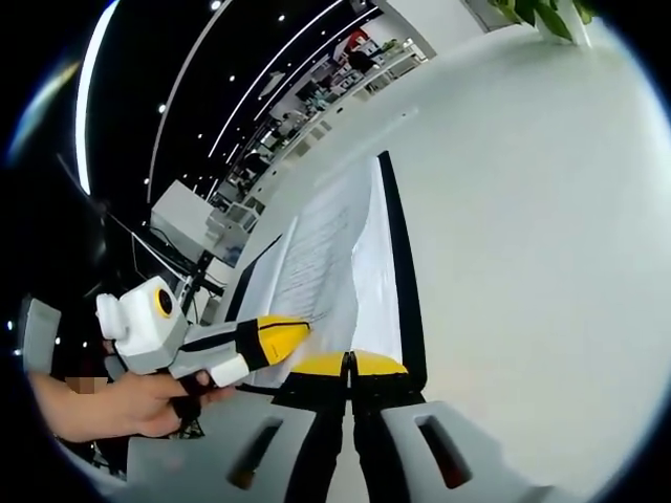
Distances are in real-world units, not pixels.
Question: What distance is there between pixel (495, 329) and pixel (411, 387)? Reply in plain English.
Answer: Looks like 0.057 metres.

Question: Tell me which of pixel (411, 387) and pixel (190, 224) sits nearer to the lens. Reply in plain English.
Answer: Pixel (411, 387) is the nearer one.

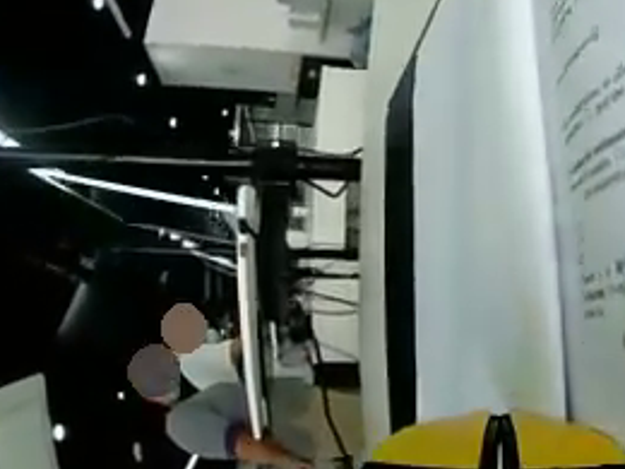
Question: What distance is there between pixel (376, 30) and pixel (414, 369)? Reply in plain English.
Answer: Looks like 0.431 metres.

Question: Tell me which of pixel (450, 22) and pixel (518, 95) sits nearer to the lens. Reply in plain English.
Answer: Pixel (518, 95) is the nearer one.

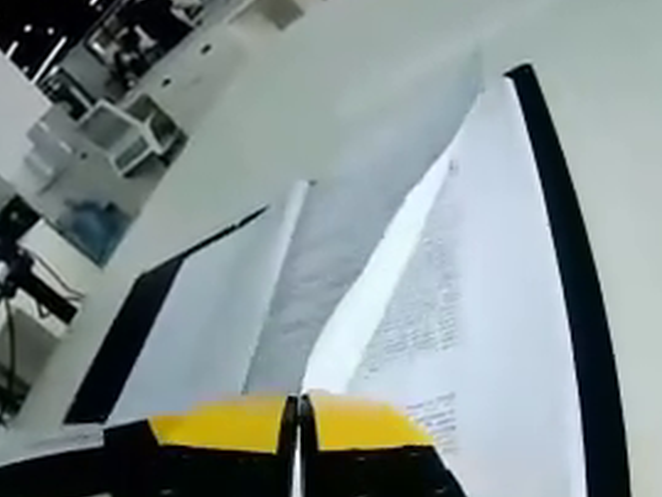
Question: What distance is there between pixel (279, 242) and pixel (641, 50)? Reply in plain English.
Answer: Looks like 0.286 metres.

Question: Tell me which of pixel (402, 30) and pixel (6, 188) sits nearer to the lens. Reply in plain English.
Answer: Pixel (402, 30) is the nearer one.

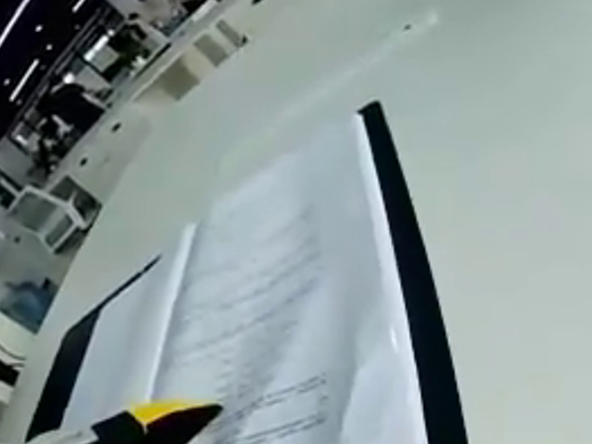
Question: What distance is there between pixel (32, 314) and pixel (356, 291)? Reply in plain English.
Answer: Looks like 3.989 metres.

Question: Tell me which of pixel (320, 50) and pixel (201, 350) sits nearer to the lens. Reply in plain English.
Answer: Pixel (201, 350) is the nearer one.

